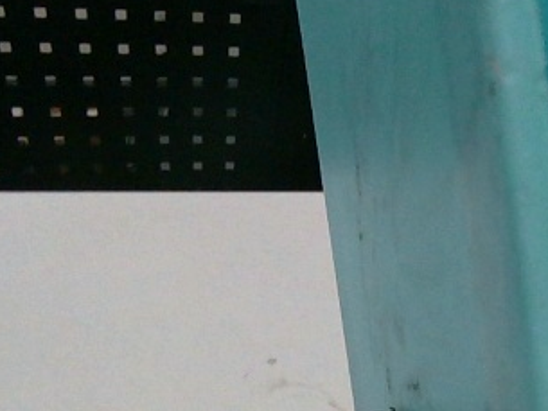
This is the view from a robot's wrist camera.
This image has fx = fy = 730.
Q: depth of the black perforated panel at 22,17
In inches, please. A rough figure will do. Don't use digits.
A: twenty-six inches
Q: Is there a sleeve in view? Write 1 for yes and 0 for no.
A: 0
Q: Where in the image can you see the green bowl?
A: not in view
